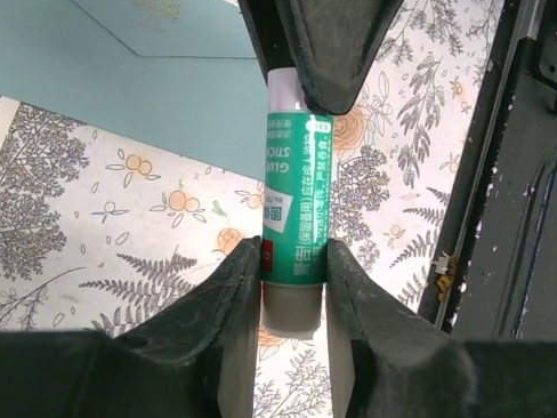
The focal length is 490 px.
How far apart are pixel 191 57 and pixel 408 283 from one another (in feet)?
0.741

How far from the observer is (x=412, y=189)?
0.373m

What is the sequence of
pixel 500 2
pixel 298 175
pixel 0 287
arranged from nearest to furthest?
pixel 298 175, pixel 0 287, pixel 500 2

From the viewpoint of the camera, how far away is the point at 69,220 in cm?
30.3

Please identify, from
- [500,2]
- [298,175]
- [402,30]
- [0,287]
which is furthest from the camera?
[500,2]

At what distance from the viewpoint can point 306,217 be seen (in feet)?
0.439

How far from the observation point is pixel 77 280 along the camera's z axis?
30.4 centimetres

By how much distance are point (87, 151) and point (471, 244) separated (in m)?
0.292

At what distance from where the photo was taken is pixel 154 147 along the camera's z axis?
318 millimetres

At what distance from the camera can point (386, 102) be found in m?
0.368

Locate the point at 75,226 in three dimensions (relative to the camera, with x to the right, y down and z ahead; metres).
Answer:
(-0.123, 0.010, 0.304)

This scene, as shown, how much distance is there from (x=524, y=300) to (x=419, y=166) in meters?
0.145

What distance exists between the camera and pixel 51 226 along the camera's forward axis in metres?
0.300

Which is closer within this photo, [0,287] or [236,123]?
[0,287]

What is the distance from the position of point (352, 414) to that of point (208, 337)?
27mm

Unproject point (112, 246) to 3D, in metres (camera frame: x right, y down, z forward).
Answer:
(-0.103, 0.023, 0.310)

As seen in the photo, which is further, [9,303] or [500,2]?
[500,2]

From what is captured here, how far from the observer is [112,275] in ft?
1.016

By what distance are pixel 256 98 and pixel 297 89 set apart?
0.695 feet

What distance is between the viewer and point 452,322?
1.247 ft

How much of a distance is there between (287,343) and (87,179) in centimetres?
16.9

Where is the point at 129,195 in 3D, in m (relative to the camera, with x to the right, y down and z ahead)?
(-0.094, -0.009, 0.313)

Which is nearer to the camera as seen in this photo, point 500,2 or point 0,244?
point 0,244
